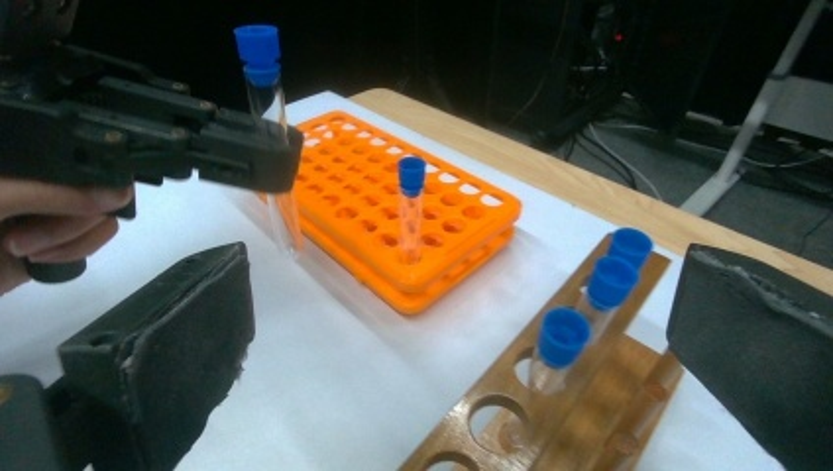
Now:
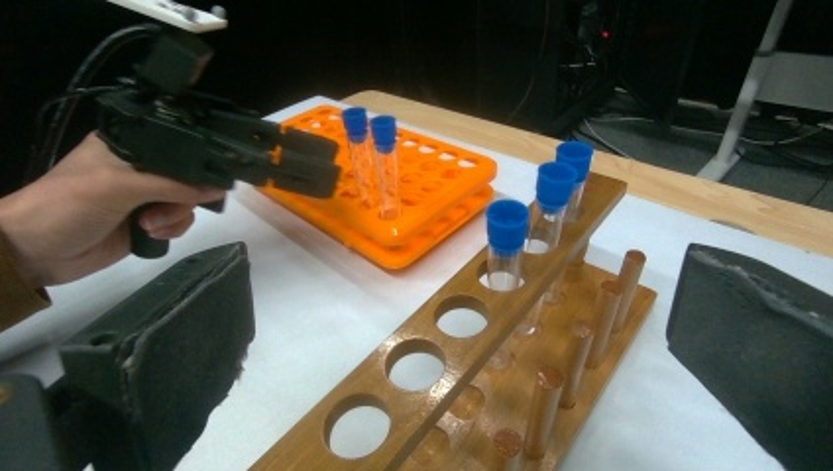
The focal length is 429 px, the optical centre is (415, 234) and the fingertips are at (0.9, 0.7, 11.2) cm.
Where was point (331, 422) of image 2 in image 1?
out of view
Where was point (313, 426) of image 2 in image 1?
out of view
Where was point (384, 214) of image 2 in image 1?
[403, 255]
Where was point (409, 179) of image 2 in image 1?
[430, 214]
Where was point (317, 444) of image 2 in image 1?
out of view
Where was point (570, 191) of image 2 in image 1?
[626, 293]
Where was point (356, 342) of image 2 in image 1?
[361, 387]
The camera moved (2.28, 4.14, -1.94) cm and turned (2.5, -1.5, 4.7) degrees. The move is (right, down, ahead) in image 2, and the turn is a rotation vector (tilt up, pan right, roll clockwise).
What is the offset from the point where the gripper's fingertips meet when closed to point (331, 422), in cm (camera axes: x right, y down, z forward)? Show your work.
Same point in image 1: out of view, so can't triangulate
Depth ≈ 14.9 cm
Right of the camera = (x - centre x) · depth / focal length = (331 - 415) · 14.9 / 429 = -2.9 cm
Down from the camera = (y - centre y) · depth / focal length = (422 - 234) · 14.9 / 429 = 6.5 cm
From the fingertips = (right, down, depth) - fingertips = (-2.9, 6.5, 14.9) - (0.9, 0.7, 11.2) = (-3.8, 5.8, 3.7) cm
Between the fingers? no
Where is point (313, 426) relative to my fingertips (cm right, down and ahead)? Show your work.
Same point in image 1: out of view, so can't triangulate
Depth ≈ 14.4 cm
Right of the camera = (x - centre x) · depth / focal length = (313 - 415) · 14.4 / 429 = -3.4 cm
Down from the camera = (y - centre y) · depth / focal length = (426 - 234) · 14.4 / 429 = 6.4 cm
From the fingertips = (right, down, depth) - fingertips = (-3.4, 6.4, 14.4) - (0.9, 0.7, 11.2) = (-4.3, 5.7, 3.2) cm
Between the fingers? no
